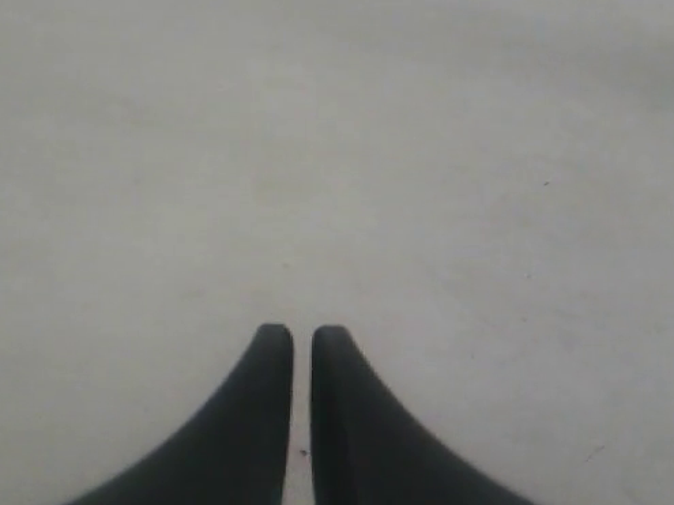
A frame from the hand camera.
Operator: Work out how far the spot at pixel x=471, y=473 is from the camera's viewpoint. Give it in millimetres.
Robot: about 71 millimetres
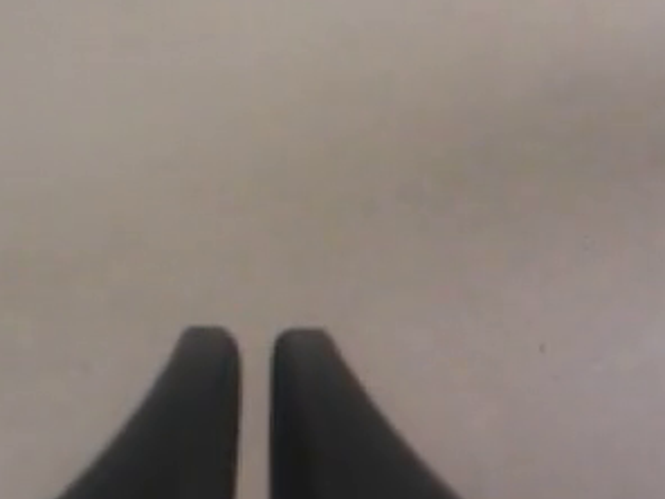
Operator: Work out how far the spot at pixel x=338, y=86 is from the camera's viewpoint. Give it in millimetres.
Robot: about 360 millimetres
